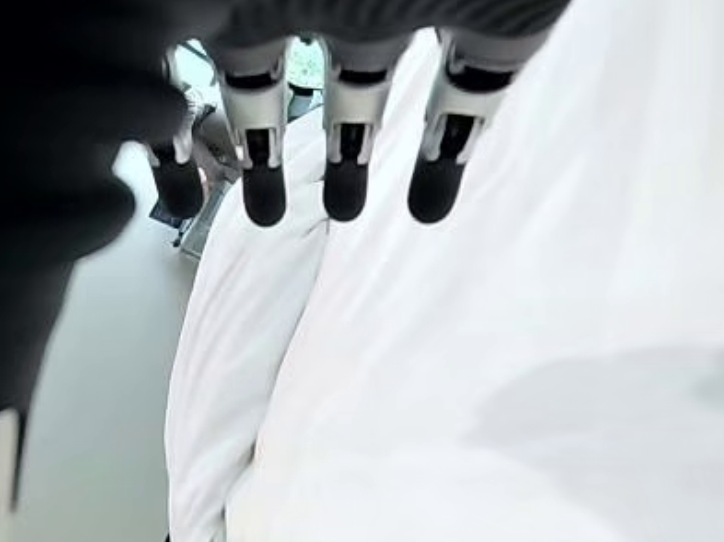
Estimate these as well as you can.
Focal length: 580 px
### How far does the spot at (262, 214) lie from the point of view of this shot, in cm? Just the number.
20.1

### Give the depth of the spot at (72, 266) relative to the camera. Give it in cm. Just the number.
6.8

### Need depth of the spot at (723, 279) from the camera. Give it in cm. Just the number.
21.4

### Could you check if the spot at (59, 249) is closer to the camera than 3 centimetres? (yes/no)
no

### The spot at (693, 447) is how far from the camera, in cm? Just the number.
19.4

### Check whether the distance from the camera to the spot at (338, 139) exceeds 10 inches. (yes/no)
no

